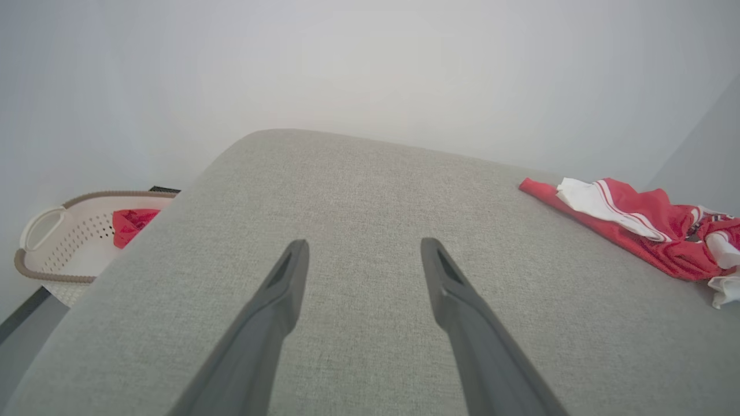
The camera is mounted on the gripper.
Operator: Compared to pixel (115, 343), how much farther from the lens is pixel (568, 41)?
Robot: That's about 34.8 centimeters.
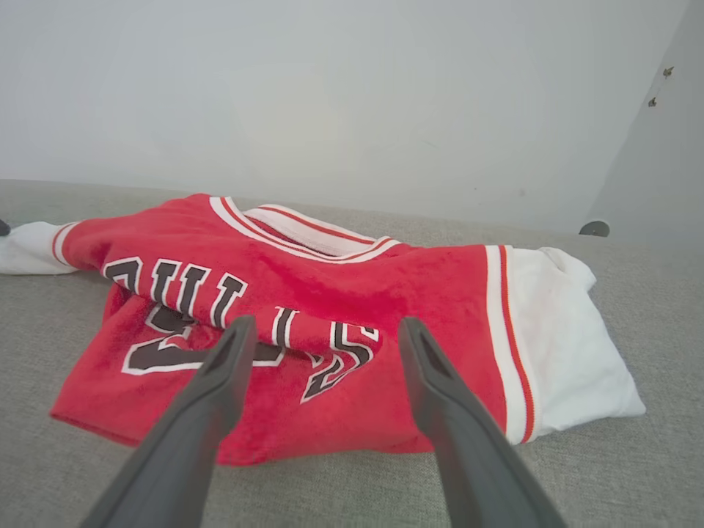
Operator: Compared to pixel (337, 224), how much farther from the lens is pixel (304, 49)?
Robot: That's about 11.7 centimeters.
